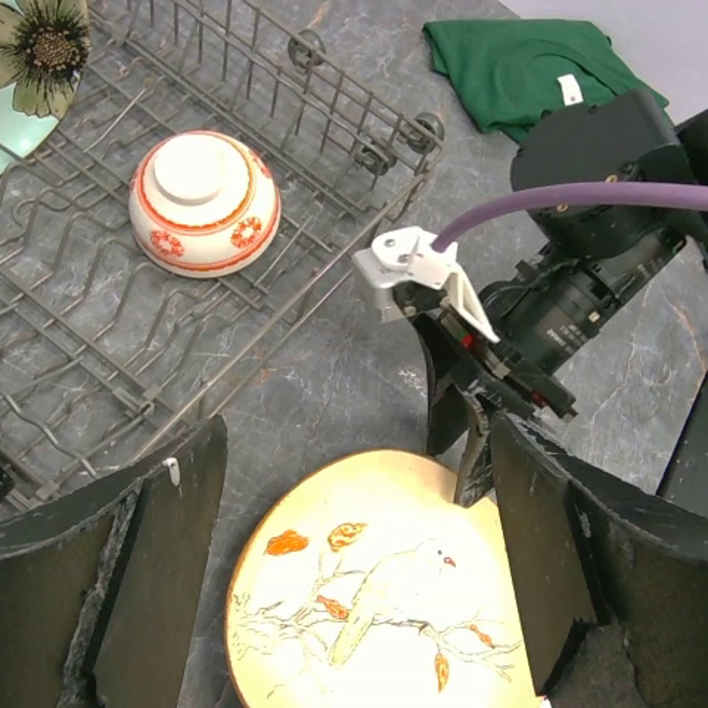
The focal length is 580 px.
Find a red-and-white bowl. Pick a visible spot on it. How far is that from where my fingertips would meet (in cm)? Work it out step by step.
Where the fingertips would meet: pixel (357, 428), depth ≈ 14.9 cm
Red-and-white bowl: pixel (202, 195), depth ≈ 38.9 cm
Forward = object depth − fingertip depth = 38.9 − 14.9 = 24.0 cm
Right of the fingertips ≈ -10.7 cm
Down from the fingertips ≈ -12.7 cm
Distance = √(forward² + right² + down²) = √(24.0² + (-10.7)² + (-12.7)²) = 29.2 cm
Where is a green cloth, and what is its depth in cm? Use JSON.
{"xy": [505, 65], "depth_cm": 64.6}
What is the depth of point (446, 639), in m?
0.362
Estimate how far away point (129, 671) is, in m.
0.089
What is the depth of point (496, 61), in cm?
64.8
